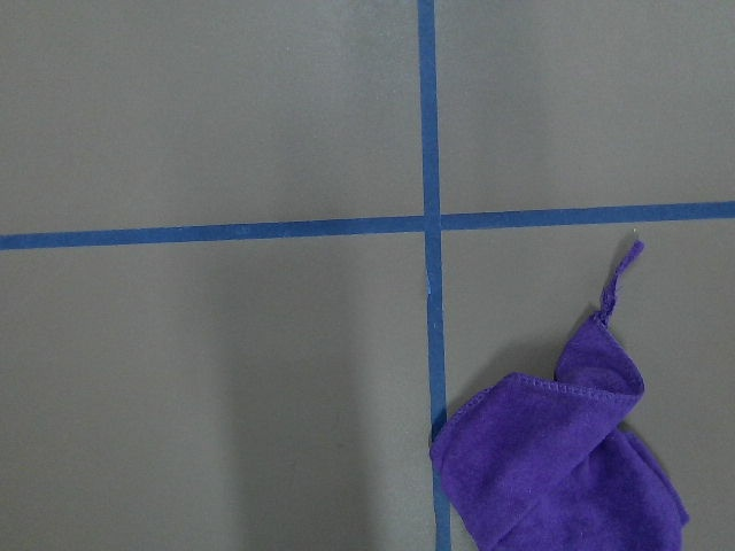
Distance, the towel at (563,471) to the surface at (508,248)? Round it. Don't use digits.
Thirteen centimetres.
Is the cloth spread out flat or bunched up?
The cloth is bunched up and crumpled.
Depth to the towel at (563,471), please. Round it. Don't use digits.
Thirty centimetres.
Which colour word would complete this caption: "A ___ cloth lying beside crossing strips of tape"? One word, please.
Purple
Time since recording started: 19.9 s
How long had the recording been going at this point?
19.9 seconds
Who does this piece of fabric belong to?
Can't tell from the photo.
